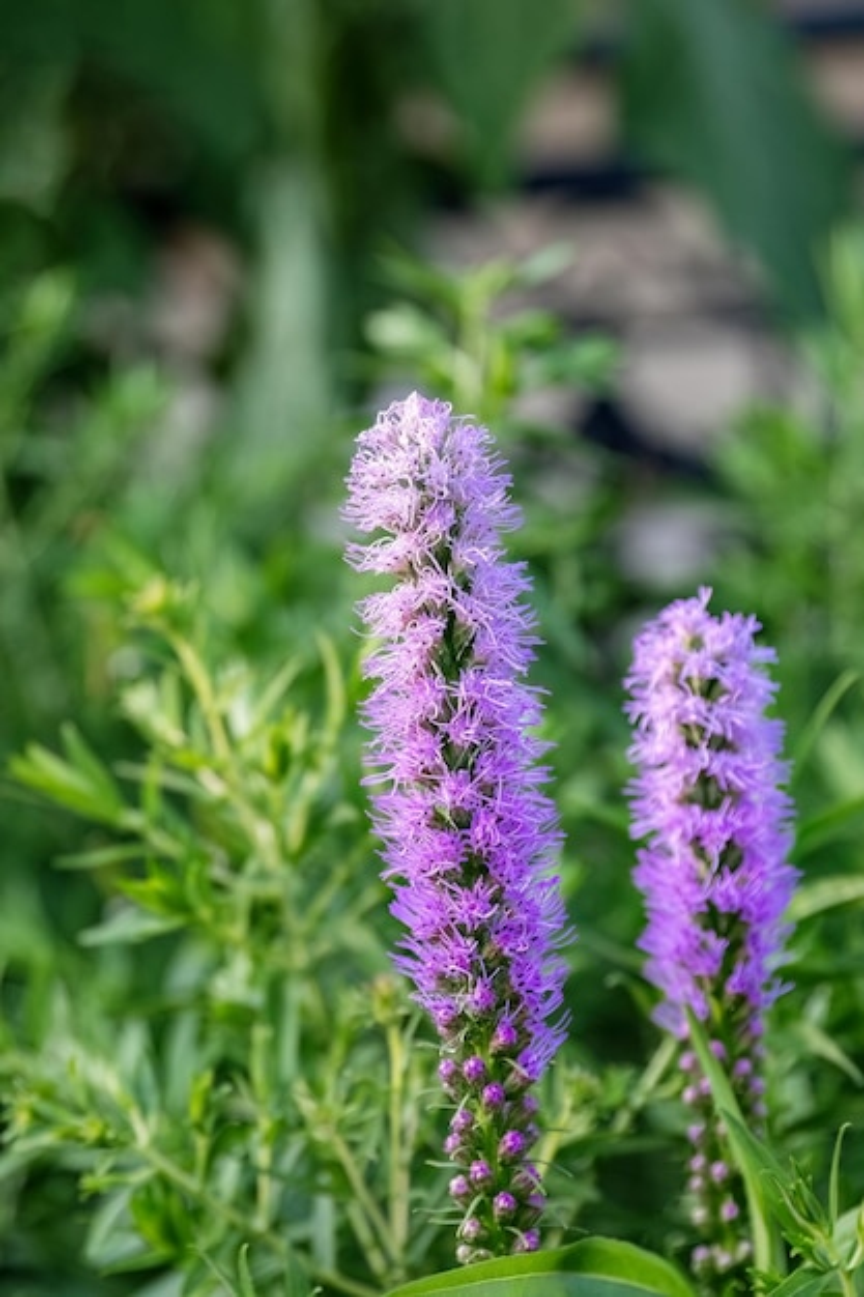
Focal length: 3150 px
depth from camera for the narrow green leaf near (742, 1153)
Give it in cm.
56.7
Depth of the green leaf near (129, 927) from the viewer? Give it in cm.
70.8
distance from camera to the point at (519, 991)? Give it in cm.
56.8
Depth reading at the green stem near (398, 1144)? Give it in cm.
63.1
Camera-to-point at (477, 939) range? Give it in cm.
56.4
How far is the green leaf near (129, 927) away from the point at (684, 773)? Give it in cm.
16.7
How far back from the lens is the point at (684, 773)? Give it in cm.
59.4
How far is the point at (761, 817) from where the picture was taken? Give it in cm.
60.1
